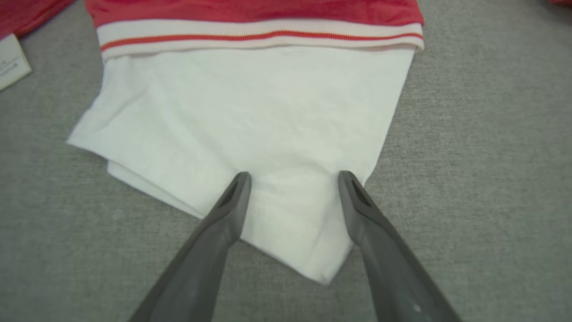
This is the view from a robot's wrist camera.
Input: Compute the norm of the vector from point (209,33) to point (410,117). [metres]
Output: 0.106
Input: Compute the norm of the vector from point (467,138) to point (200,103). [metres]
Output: 0.126
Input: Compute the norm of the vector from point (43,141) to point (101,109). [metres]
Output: 0.035
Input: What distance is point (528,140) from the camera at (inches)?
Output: 4.0
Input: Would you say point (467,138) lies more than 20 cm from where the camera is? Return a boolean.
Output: False
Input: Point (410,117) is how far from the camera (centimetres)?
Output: 10.5
